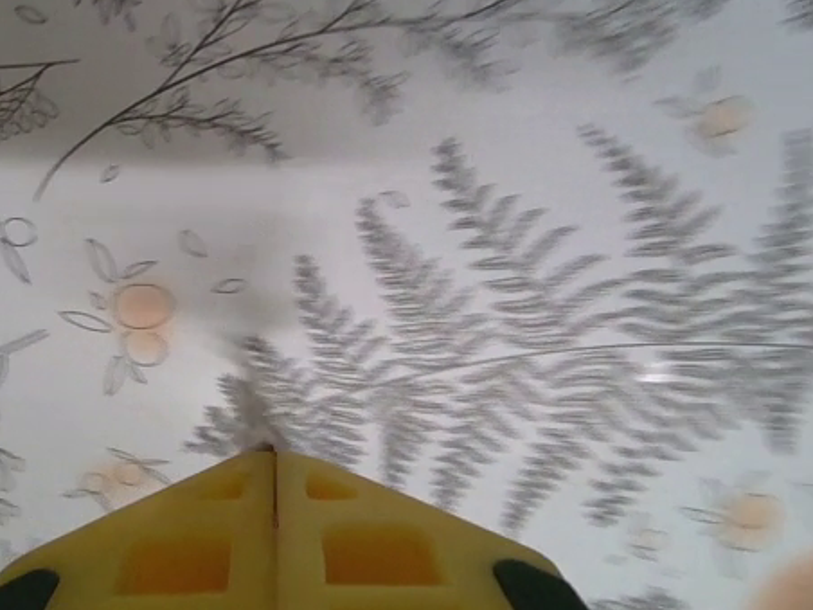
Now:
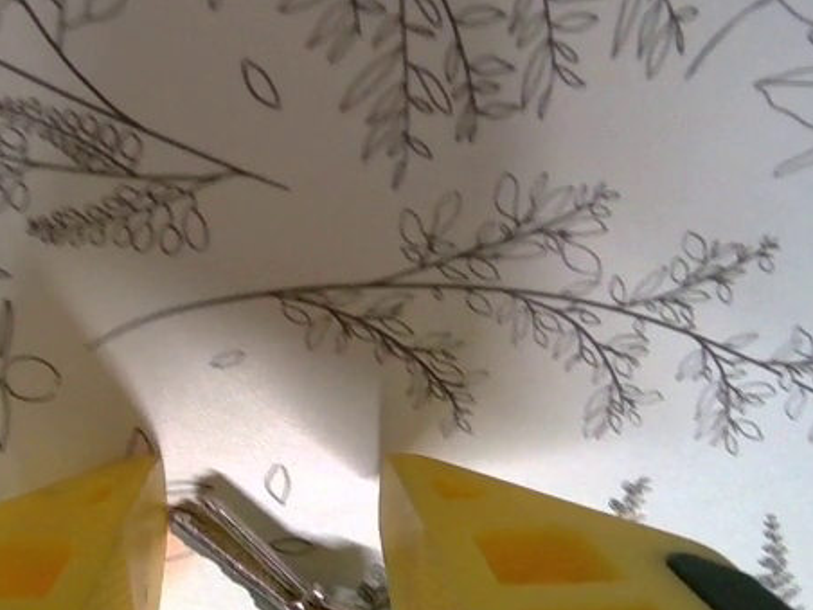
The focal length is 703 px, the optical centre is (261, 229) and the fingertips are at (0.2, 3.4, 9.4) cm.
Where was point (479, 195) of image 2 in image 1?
[183, 8]
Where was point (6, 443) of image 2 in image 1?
[29, 277]
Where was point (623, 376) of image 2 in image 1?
[366, 73]
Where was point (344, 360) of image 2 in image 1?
[175, 145]
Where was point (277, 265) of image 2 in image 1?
[100, 106]
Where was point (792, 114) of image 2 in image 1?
out of view
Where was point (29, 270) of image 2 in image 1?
out of view
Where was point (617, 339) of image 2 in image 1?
[342, 50]
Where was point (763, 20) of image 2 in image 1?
out of view
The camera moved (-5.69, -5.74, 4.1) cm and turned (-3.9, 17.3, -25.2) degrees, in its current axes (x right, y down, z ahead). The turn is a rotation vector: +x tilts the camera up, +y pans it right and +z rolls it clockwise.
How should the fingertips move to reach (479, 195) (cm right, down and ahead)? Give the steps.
In image 1: (183, 8)
Lens distortion: small
Corrected for the turn = (183, 8) rotated by (3.9, -17.3, 25.2) degrees = (82, -122)
Shift in x = 82 − 479 = -397 px
Pixels from centre = 82 − 261 = -179 px
Depth = (focal length × move right − pixels from centre × move ahead) / shift = (703 × (-5.69) − (-179) × 4.1) / (-397) = (-4000.07 − (-733.9)) / (-397) = -3266.17 / (-397) = 8.2 cm
Right of the camera = (x − centre x) × depth / focal length = (479 − 261) × 8.2 / 703 = 2.5 cm
Down from the camera = (y − centre y) × depth / focal length = (195 − 229) × 8.2 / 703 = -0.4 cm
Offset = (right, down, depth) − fingertips = (2.5, -0.4, 8.2) − (0.2, 3.4, 9.4) = (2.3, -3.8, -1.2) cm
Between the fingers? no
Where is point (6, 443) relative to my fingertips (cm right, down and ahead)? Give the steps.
In image 1: (29, 277)
Lens distortion: small
Corrected for the turn = (29, 277) rotated by (3.9, -17.3, 25.2) degrees = (-222, 62)
Shift in y = 62 − 443 = -381 px
Pixels from centre = 62 − 229 = -167 px
Depth = (focal length × move down − pixels from centre × move ahead) / shift = (703 × (-5.74) − (-167) × 4.1) / (-381) = (-4035.22 − (-684.7)) / (-381) = -3350.52 / (-381) = 8.8 cm
Right of the camera = (x − centre x) × depth / focal length = (6 − 261) × 8.8 / 703 = -3.2 cm
Down from the camera = (y − centre y) × depth / focal length = (443 − 229) × 8.8 / 703 = 2.7 cm
Offset = (right, down, depth) − fingertips = (-3.2, 2.7, 8.8) − (0.2, 3.4, 9.4) = (-3.4, -0.7, -0.6) cm
Between the fingers? maybe
